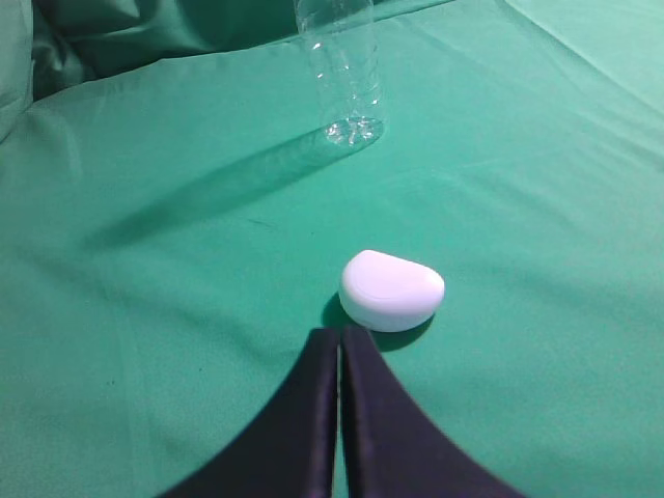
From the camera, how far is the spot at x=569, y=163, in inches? 14.0 inches.
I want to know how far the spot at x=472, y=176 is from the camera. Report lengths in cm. 36.3 centimetres.
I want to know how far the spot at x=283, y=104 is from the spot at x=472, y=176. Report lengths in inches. 8.3 inches.
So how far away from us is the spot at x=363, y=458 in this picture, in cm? 6.9 centimetres.
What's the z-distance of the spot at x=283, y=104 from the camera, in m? 0.491 metres.
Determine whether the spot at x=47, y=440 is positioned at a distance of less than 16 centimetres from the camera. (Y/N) N.
